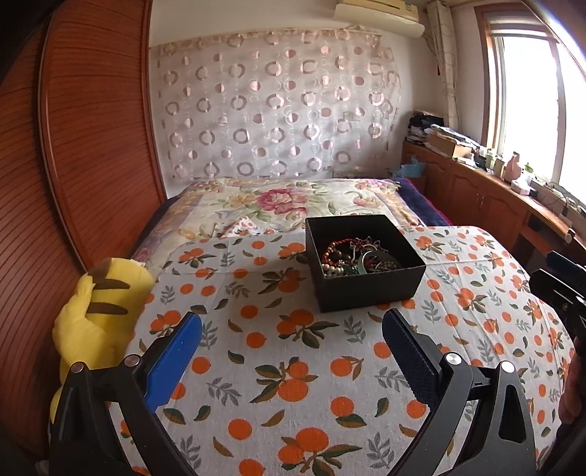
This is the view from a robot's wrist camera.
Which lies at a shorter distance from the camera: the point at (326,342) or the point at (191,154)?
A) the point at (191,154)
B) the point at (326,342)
B)
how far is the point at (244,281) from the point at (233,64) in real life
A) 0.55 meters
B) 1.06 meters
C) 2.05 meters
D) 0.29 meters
C)
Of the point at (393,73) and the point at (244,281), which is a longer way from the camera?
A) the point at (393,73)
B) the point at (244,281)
A)
